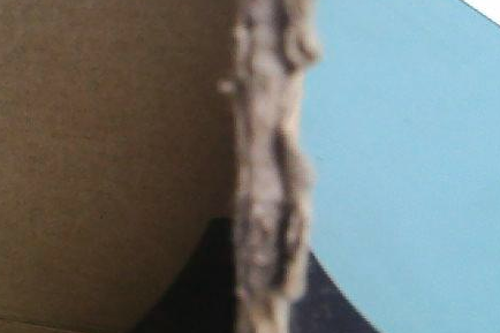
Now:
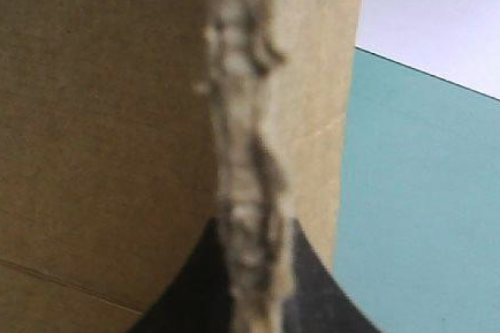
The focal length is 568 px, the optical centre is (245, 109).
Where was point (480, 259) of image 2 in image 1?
[347, 102]
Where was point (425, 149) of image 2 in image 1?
out of view
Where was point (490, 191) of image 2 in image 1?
[371, 44]
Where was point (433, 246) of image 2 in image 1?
[308, 84]
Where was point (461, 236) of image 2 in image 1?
[335, 80]
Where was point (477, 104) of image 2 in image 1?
out of view
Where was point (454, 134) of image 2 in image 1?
out of view
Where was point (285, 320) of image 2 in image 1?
on the gripper
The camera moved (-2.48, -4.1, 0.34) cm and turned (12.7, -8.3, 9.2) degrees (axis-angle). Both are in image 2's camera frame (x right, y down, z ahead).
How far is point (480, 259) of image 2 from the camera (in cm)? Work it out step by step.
Same point in image 1: (347, 102)
Lens distortion: small
With the camera's turn undone = (347, 102) rotated by (-12.7, 8.3, -9.2) degrees = (446, 207)
Shift in y = 207 - 259 = -52 px
Pixels from centre = 207 - 109 = 98 px
Depth = (focal length · move down - pixels from centre · move ahead) / shift = (568 · (-4.1) - 98 · 0.34) / (-52) = (-2328.8 - 33.32) / (-52) = -2362.12 / (-52) = 45.4 cm
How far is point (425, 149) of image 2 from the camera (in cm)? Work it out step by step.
Same point in image 1: out of view, so can't triangulate
Depth ≈ 51.8 cm
